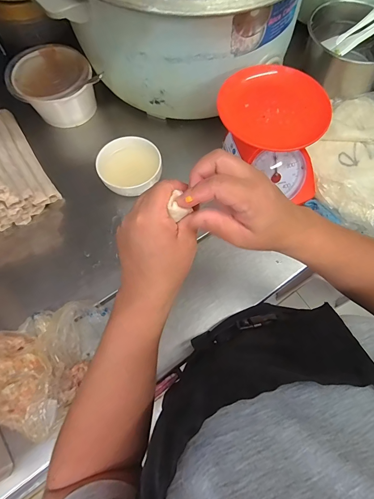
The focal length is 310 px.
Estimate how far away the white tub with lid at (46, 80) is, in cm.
60.6
